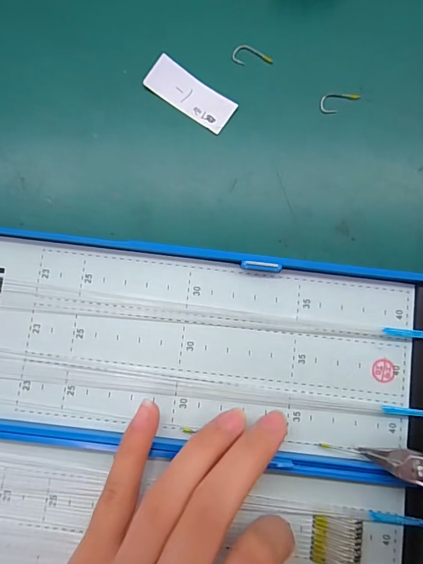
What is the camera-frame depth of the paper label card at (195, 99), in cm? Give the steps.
Opposite edges: (151, 68), (228, 121)
Physical span across the line of sight ≈ 4.7 cm
Span in pixels = √((228 − 151)² + (121 − 68)²) = 93 px
Focal length ≈ 380 px
Distance = focal length × physical span ÷ span in pixels = 380 × 4.7 ÷ 93 = 19.2 cm
